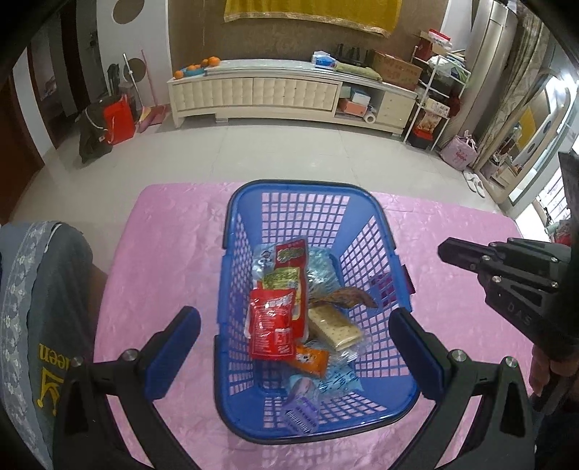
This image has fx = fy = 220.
Operator: Give a pixel on a blue-white packet, and its distance along the optical axis in centimetres. It may not be in the frame, in which case answer "can't see it".
Robot: (338, 381), 19 cm
Operator: Give a pixel on a pink tablecloth, and its distance along the optical axis in centimetres. It may not be in the frame, in which case answer "can't see it".
Robot: (163, 224), 34 cm
Operator: depth of the blue plastic basket at (376, 231)
Round it. It may not be in the frame, in which case answer "can't see it".
Robot: 24 cm
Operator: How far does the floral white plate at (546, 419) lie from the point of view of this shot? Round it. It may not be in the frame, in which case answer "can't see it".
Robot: can't see it
